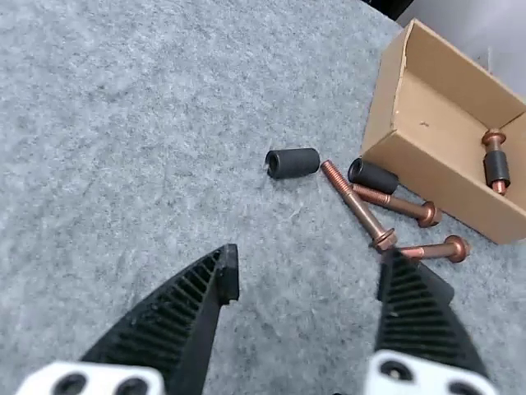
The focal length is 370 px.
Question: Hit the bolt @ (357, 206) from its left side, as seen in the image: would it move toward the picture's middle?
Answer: no

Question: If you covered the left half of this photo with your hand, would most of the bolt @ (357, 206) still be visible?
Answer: yes

